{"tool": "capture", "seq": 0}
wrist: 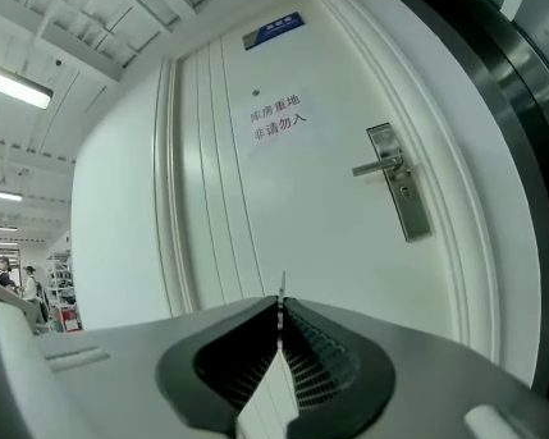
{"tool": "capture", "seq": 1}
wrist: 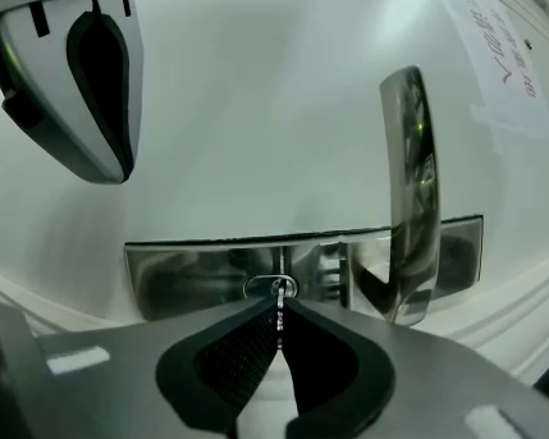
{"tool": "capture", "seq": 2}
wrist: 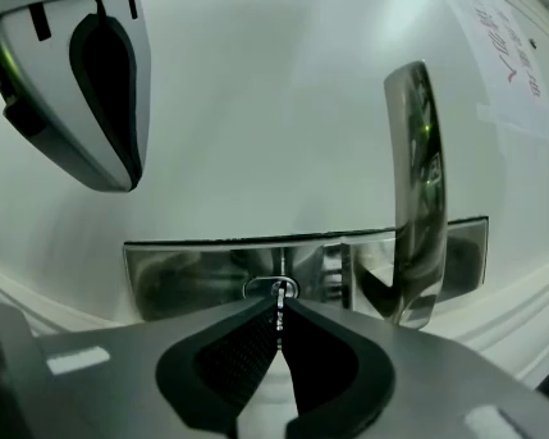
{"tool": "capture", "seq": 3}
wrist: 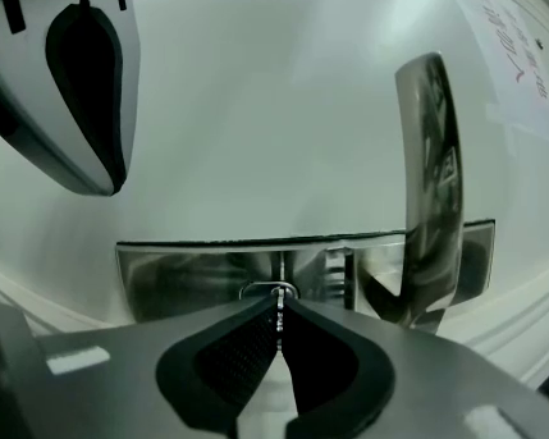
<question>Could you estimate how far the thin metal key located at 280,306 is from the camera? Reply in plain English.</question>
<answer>The distance from the camera to the thin metal key located at 280,306 is 10.8 cm.</answer>
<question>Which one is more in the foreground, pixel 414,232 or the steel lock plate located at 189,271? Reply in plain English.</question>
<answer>Comparing how far pixel 414,232 and the steel lock plate located at 189,271 are from the camera, the nearer is pixel 414,232.</answer>
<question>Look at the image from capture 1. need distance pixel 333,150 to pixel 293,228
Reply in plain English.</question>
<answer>The actual distance between pixel 333,150 and pixel 293,228 is close to 6.6 cm.</answer>
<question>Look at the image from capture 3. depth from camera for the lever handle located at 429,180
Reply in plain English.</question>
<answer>The camera sees the lever handle located at 429,180 at a depth of 5.9 cm.</answer>
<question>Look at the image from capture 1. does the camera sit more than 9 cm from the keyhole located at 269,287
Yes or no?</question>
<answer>Yes</answer>
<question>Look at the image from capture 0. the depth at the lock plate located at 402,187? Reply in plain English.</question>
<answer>The camera sees the lock plate located at 402,187 at a depth of 43.6 cm.</answer>
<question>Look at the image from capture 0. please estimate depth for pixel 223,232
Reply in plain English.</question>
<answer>Looking through the camera, pixel 223,232 is about 66.2 cm away.</answer>
